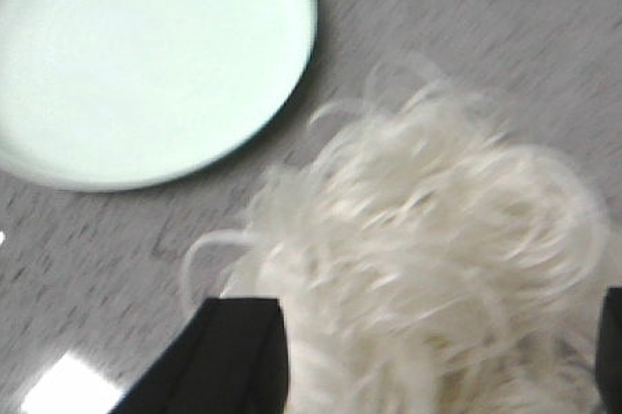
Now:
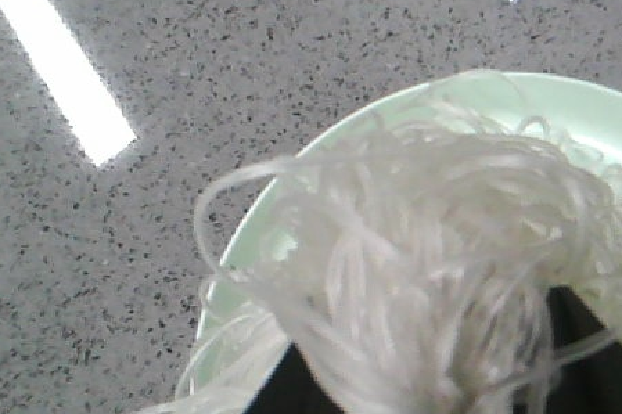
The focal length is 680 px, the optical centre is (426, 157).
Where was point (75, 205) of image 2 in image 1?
out of view
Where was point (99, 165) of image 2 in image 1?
out of view
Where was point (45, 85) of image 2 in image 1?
out of view
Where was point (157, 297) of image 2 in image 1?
out of view
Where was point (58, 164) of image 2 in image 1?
out of view
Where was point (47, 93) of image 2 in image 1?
out of view
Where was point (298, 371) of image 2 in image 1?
on the gripper
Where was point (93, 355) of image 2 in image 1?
out of view
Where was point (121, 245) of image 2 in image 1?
out of view
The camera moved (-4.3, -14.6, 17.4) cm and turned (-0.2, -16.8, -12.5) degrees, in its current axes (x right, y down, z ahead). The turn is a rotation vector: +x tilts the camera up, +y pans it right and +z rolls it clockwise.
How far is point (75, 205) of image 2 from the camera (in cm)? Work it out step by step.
In image 1: out of view, so can't triangulate
Depth by eye ≈ 26.3 cm
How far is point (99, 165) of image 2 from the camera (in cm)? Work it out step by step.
In image 1: out of view, so can't triangulate
Depth by eye ≈ 26.9 cm
